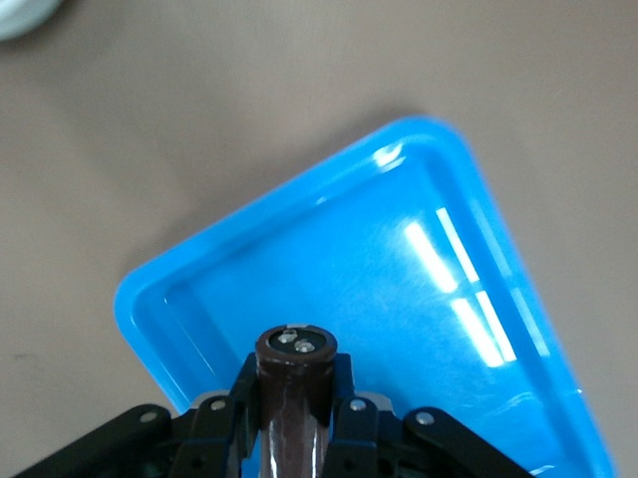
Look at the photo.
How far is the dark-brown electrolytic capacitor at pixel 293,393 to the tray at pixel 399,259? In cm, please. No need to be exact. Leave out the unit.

16

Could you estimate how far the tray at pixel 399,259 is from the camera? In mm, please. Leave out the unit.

275

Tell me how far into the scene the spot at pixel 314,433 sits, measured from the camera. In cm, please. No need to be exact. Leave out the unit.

14

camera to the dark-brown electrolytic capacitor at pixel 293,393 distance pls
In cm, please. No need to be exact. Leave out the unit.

13

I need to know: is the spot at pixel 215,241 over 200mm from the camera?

Yes

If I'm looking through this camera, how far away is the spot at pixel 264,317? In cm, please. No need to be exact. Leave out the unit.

29

